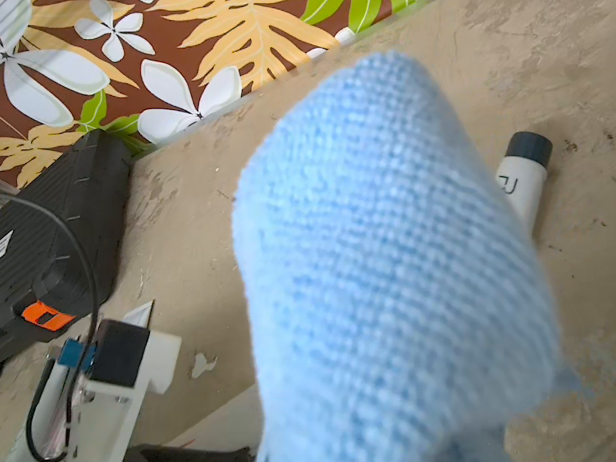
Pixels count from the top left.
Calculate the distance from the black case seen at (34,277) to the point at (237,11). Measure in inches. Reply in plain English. Measured point to point, the black case seen at (34,277) and the point at (237,11) are 15.4 in apart.
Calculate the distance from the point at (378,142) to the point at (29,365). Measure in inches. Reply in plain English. Measured point to point, the point at (378,142) and the point at (29,365) are 28.0 in apart.
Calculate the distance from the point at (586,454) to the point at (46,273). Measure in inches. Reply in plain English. Measured point to point, the point at (586,454) and the point at (46,273) are 21.2 in apart.
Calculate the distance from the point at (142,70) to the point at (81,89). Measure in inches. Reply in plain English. Measured point to point, the point at (142,70) and the point at (81,89) are 4.4 in apart.
